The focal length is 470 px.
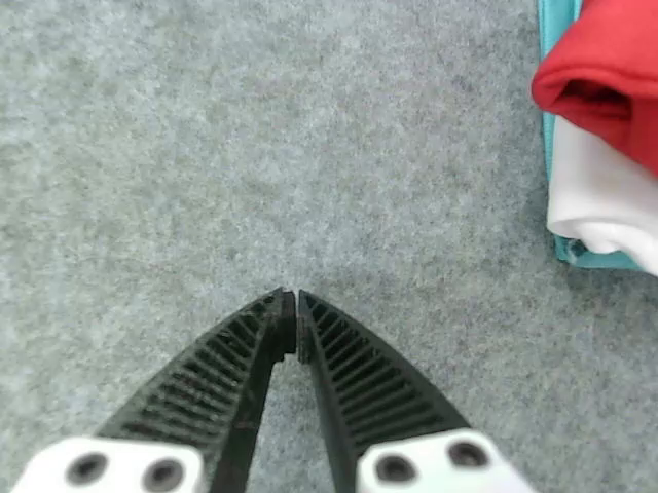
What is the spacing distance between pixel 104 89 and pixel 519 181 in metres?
0.12

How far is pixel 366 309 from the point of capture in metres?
0.14

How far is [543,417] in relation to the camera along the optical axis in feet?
0.46

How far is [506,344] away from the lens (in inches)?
5.50

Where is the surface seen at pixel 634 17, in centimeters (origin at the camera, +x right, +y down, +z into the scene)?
(5.6, -4.0, 8.4)

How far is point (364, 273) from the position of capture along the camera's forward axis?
0.14 metres

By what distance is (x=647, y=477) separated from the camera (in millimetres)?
142

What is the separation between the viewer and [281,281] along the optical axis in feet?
0.44

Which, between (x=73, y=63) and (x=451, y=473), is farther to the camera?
(x=73, y=63)

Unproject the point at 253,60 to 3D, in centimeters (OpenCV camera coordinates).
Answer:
(-2.0, -5.3, 13.7)

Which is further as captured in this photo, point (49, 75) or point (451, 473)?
point (49, 75)

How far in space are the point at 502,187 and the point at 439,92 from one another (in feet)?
0.11

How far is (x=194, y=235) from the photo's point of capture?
0.13 m

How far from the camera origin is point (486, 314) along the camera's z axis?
0.458 feet

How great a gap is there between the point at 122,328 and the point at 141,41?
0.268 ft

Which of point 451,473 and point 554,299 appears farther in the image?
point 554,299

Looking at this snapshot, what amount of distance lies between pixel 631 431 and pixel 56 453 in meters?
0.15

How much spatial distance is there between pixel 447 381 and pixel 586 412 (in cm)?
4.4

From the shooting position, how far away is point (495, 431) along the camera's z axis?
0.14m

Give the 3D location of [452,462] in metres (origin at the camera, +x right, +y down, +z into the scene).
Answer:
(0.021, 0.036, 0.076)
